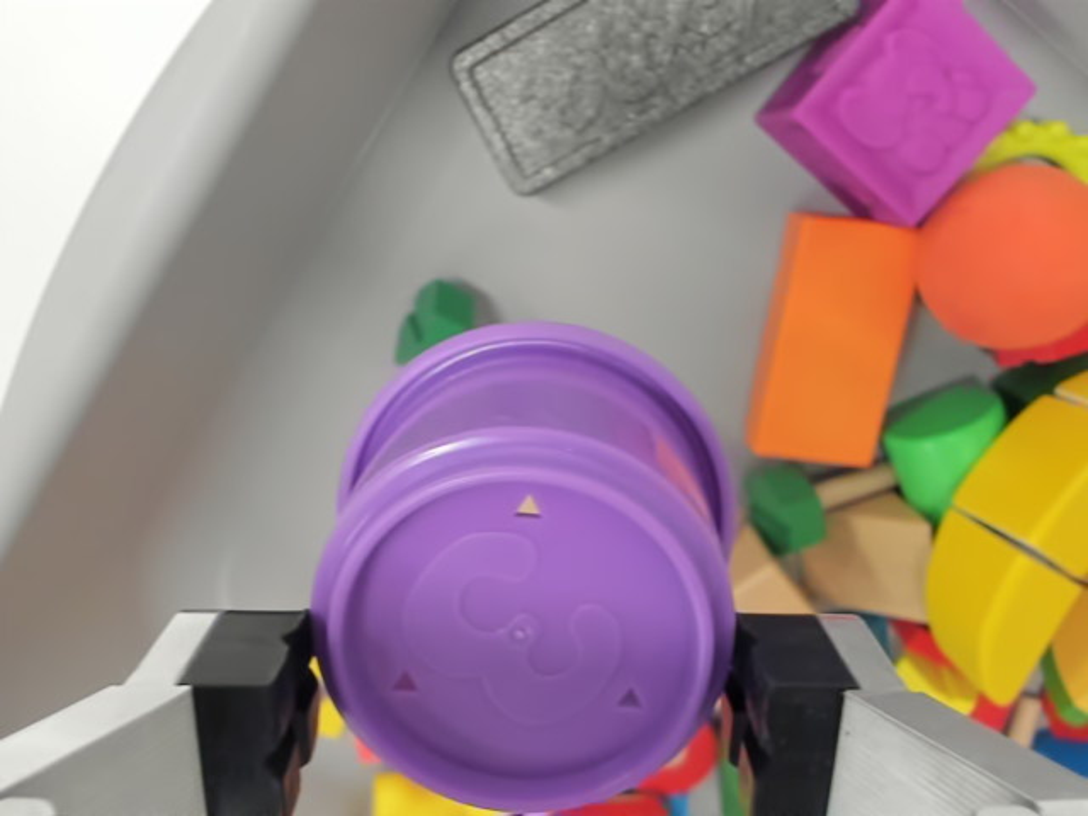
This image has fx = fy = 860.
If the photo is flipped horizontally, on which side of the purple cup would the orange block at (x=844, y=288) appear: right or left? left
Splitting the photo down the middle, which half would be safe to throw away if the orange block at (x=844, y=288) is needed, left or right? left
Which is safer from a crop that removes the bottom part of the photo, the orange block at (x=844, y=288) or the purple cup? the orange block
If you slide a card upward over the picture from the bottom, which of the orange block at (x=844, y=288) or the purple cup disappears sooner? the purple cup
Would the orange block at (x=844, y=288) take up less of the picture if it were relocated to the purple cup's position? no
